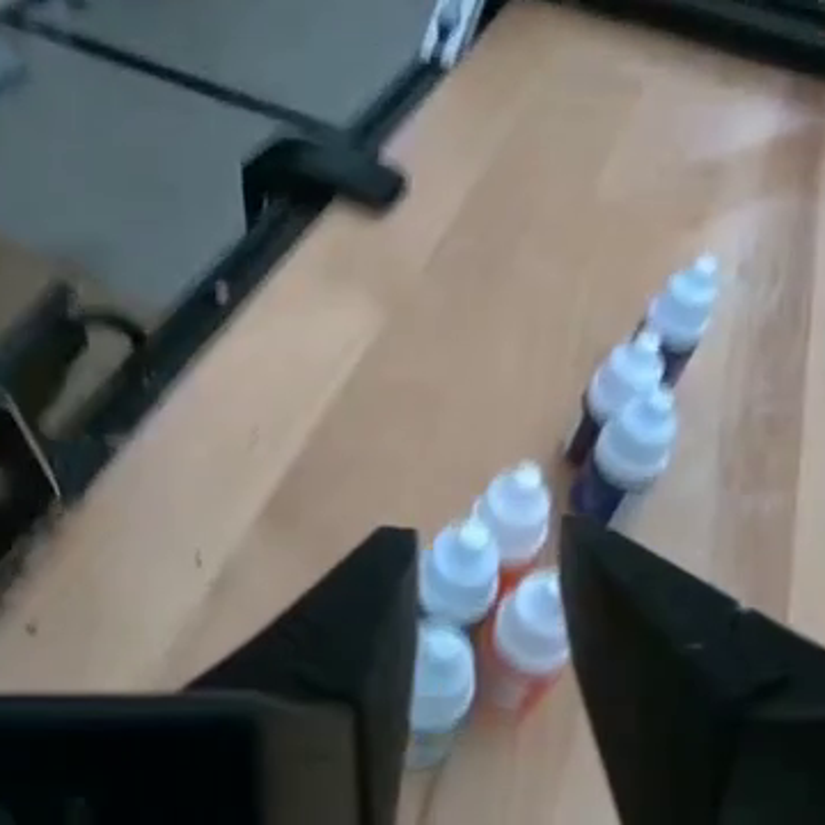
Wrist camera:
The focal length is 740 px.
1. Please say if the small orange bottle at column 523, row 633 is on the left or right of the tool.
Right
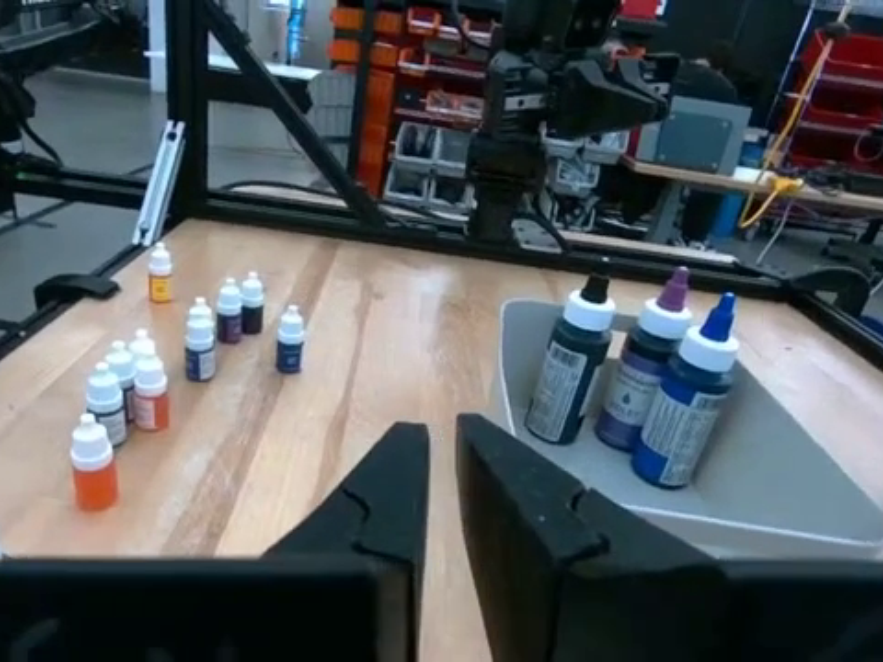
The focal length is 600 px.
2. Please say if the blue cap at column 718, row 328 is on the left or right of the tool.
Right
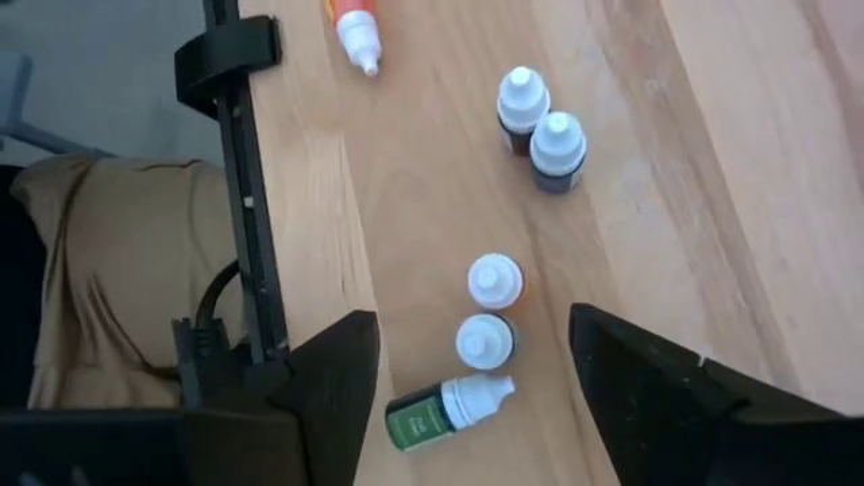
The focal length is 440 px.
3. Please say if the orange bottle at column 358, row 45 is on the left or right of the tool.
Left
